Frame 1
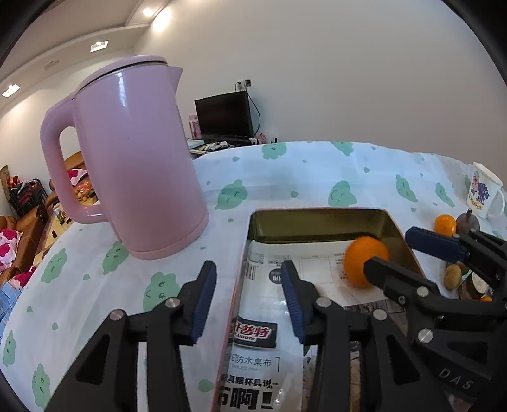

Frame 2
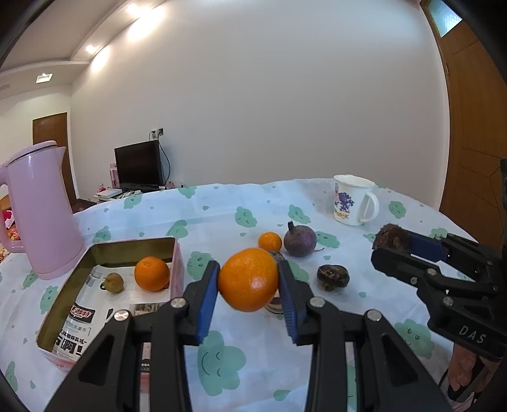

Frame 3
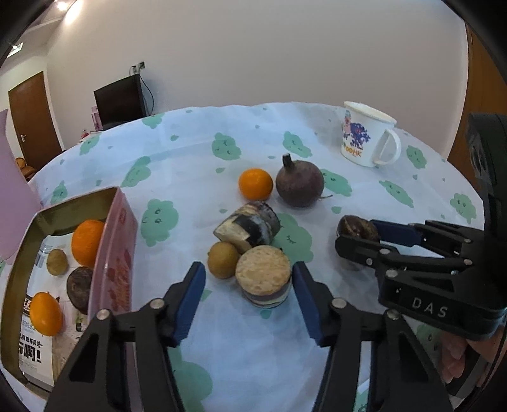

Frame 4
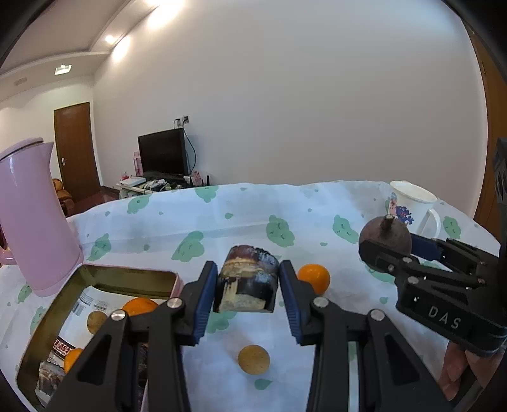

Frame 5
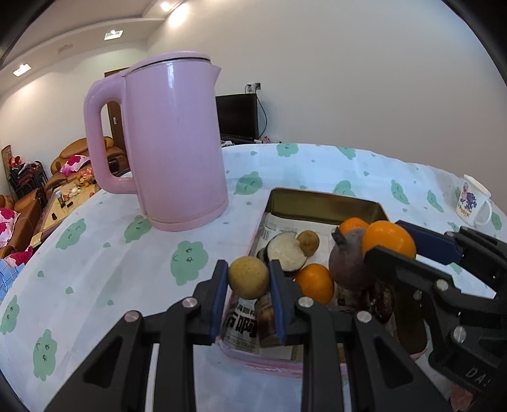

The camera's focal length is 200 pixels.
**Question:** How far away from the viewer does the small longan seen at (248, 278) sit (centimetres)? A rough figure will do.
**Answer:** 10

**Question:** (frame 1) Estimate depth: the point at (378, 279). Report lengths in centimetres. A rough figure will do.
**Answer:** 10

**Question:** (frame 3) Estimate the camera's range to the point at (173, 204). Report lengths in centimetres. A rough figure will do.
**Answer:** 21

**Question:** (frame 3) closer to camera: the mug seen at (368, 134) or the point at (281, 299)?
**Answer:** point at (281, 299)

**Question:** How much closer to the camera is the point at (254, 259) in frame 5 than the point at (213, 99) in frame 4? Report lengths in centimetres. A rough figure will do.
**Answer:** 124

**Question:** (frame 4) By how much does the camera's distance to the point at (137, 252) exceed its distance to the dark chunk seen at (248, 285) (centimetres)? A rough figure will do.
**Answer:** 17

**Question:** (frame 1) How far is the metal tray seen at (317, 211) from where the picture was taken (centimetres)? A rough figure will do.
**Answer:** 18

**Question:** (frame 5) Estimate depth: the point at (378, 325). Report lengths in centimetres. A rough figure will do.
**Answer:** 6

